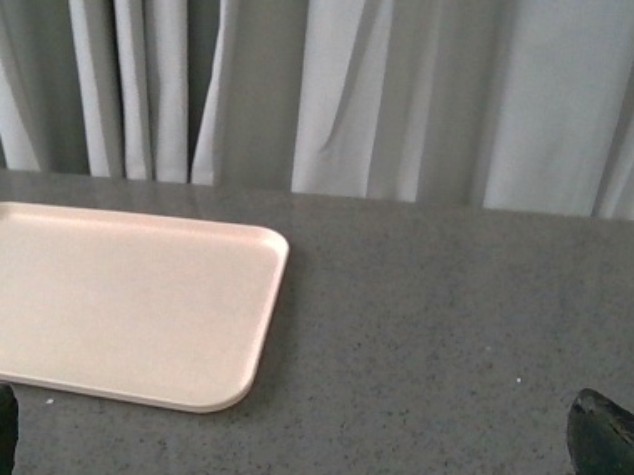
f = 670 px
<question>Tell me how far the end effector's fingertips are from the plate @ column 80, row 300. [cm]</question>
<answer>~45cm</answer>
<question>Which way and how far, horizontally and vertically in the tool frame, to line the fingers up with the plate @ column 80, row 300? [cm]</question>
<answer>13cm left and 22cm down</answer>
